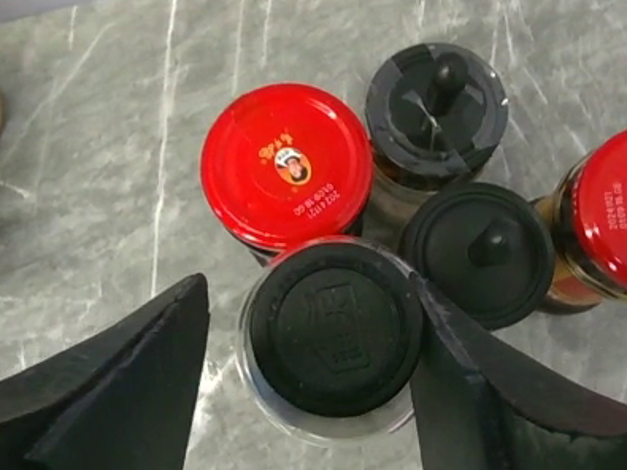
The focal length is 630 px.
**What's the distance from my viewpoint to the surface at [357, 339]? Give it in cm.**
11.0 cm, roughly.

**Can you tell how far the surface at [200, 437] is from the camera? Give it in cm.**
Close to 35.1 cm.

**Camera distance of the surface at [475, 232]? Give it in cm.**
Approximately 25.3 cm.

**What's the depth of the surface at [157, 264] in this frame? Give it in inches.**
It's about 14.6 in away.

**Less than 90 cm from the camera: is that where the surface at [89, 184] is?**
yes

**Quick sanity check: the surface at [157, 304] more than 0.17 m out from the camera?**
no

